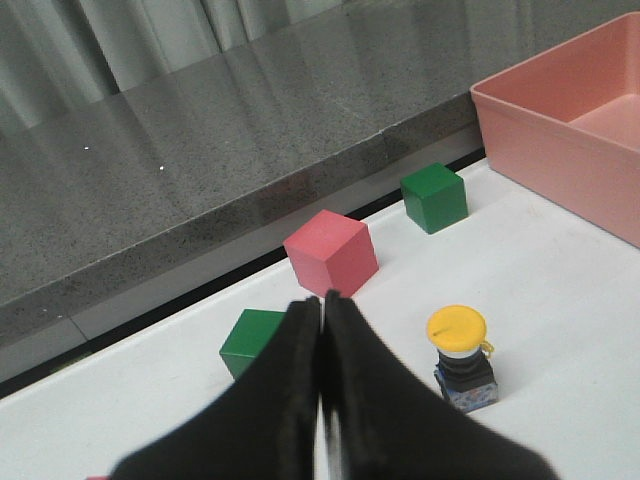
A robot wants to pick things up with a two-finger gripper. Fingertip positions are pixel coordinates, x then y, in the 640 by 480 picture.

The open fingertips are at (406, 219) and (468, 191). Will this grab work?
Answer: Yes

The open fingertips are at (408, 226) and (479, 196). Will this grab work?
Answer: Yes

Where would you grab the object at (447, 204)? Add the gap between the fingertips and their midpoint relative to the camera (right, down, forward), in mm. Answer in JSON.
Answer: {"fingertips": [[401, 217], [467, 189]], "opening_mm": 78, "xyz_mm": [121, -15, 521]}

